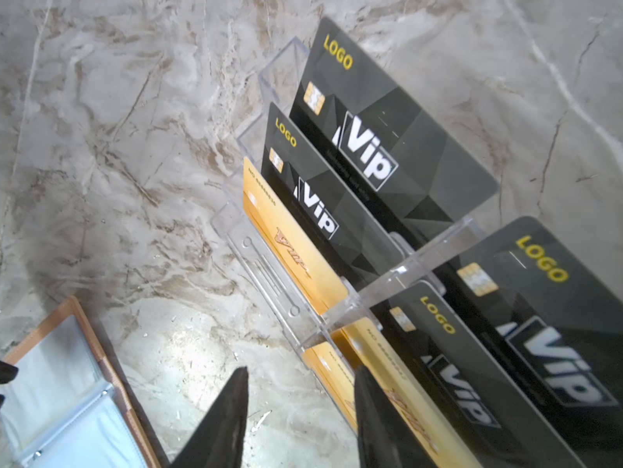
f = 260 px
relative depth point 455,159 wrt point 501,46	-114 mm.
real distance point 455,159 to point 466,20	193 mm.
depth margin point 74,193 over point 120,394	38 mm.
